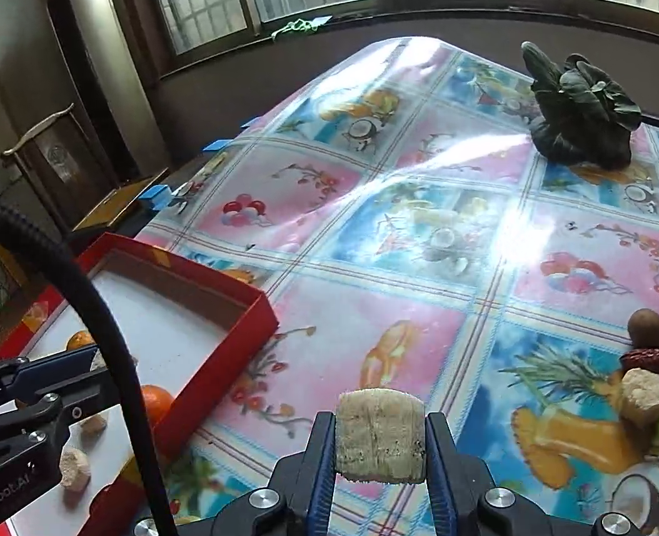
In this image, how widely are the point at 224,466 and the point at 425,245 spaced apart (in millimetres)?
202

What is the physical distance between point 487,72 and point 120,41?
184.8 centimetres

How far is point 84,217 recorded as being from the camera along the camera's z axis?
1506 mm

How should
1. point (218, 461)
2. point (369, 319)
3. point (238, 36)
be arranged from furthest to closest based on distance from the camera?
point (238, 36), point (369, 319), point (218, 461)

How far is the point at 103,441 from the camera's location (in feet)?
0.68

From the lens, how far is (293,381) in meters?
0.22

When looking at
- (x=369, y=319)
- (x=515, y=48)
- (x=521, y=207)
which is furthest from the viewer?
(x=515, y=48)

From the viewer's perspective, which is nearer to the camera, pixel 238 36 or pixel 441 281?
pixel 441 281

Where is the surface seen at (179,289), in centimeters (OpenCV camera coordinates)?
(-12.5, 1.5, 30.5)

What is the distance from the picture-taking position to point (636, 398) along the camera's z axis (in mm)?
132

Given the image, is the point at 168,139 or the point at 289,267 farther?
the point at 168,139

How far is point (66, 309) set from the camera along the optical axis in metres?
0.34

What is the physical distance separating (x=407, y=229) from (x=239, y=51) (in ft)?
5.08

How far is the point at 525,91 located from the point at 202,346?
1.659 feet

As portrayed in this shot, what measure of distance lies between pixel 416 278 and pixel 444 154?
19.4 cm

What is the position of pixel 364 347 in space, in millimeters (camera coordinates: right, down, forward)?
(20, 47, 222)

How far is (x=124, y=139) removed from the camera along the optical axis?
5.372 feet

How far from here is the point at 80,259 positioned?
1.159ft

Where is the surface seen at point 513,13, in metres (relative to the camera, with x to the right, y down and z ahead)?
(0.519, -0.815, 0.901)

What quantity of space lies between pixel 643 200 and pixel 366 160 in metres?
0.28

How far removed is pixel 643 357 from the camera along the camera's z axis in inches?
5.85

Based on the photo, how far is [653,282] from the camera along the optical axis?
0.644 feet

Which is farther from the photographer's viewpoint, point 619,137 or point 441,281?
point 619,137
